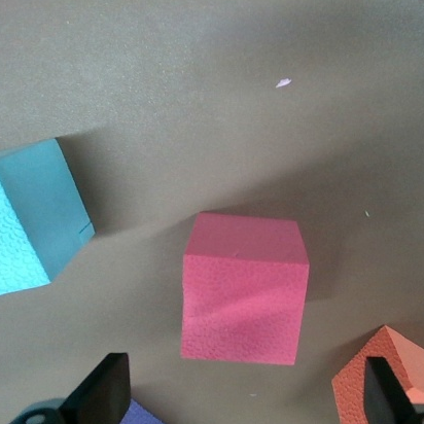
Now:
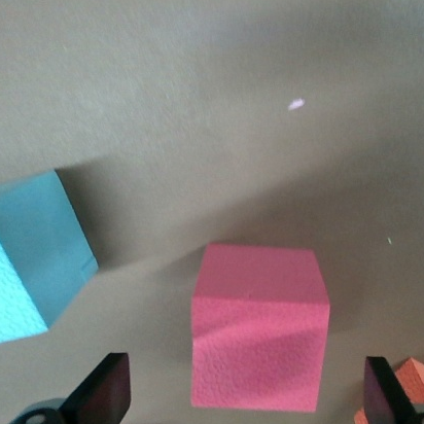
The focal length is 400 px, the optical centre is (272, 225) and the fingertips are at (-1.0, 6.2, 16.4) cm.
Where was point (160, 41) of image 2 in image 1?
[158, 19]
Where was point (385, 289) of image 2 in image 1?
[362, 259]
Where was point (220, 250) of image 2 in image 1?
[210, 218]
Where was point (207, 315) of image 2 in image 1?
[197, 272]
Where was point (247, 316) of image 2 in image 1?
[234, 273]
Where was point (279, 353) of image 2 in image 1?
[262, 309]
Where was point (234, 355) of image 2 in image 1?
[222, 310]
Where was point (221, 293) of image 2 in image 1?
[211, 253]
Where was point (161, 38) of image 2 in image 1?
[159, 17]
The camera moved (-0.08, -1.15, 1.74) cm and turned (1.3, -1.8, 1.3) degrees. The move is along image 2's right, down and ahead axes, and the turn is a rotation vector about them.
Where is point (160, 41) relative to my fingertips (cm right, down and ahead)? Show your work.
In image 1: (158, 19)
Lens distortion: small
With the camera's turn undone = (158, 19) rotated by (-1.3, 1.8, -1.3) degrees = (168, 34)
Shift in x = 168 - 160 = 8 px, too small to triangulate
Estimated depth ≈ 18.7 cm
Right of the camera = (x - centre x) × depth / focal length = (160 - 272) × 18.7 / 400 = -5.2 cm
Down from the camera = (y - centre y) × depth / focal length = (41 - 225) × 18.7 / 400 = -8.6 cm
From the fingertips = (right, down, depth) - fingertips = (-5.2, -8.6, 18.7) - (-1.0, 6.2, 16.4) = (-4.2, -14.8, 2.3) cm
Would closing now pinch that exact spot? no
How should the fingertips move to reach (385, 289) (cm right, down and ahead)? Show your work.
In image 1: (362, 259)
Lens distortion: small
With the camera's turn undone = (362, 259) rotated by (-1.3, 1.8, -1.3) degrees = (376, 266)
Shift in y = 266 - 289 = -23 px
Pixels from centre = 266 - 225 = 41 px
Depth = (focal length × move down - pixels from centre × move ahead) / shift = (400 × (-1.15) - 41 × 1.74) / (-23) = (-460 - 71.34) / (-23) = -531.34 / (-23) = 23.1 cm
Right of the camera = (x - centre x) × depth / focal length = (385 - 272) × 23.1 / 400 = 6.5 cm
Down from the camera = (y - centre y) × depth / focal length = (289 - 225) × 23.1 / 400 = 3.7 cm
From the fingertips = (right, down, depth) - fingertips = (6.5, 3.7, 23.1) - (-1.0, 6.2, 16.4) = (7.5, -2.5, 6.7) cm
Would closing now pinch that exact spot? no
